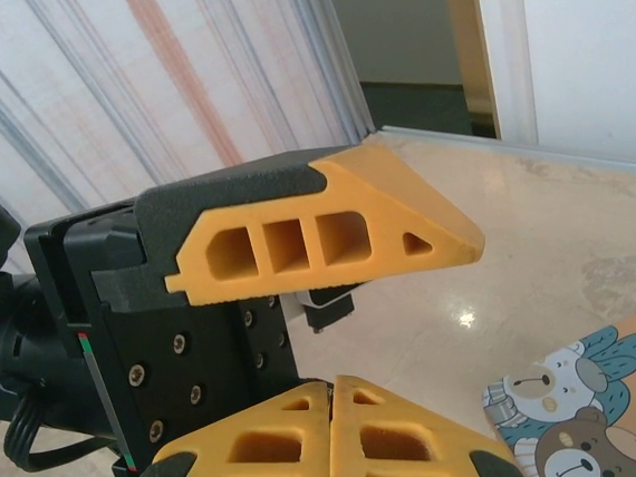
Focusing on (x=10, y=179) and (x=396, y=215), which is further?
(x=10, y=179)

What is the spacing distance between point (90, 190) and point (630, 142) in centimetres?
71.9

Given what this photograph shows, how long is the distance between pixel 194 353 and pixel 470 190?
0.499 meters

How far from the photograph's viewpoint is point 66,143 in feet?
1.901

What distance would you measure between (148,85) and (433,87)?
2.308 metres

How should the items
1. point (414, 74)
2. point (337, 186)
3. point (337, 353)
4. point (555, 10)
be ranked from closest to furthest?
point (337, 186) < point (337, 353) < point (555, 10) < point (414, 74)

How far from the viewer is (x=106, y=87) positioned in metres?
0.588

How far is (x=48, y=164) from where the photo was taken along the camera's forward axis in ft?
1.886

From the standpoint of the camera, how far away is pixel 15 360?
13.7cm

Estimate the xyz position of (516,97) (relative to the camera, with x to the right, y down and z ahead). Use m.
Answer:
(0.293, -0.209, 0.641)

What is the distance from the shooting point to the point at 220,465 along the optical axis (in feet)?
0.202

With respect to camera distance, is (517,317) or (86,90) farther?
(86,90)

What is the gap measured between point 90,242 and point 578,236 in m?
0.455

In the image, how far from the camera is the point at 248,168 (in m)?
0.088

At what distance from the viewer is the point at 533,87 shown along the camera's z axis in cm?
61.3

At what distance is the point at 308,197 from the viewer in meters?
0.083

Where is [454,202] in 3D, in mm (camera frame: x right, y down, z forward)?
(173, -45, 549)

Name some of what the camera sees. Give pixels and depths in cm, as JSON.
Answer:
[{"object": "colourful tin", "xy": [600, 429], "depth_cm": 22.9}]
